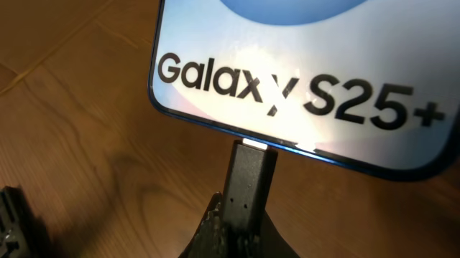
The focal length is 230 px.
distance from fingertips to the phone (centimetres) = 6
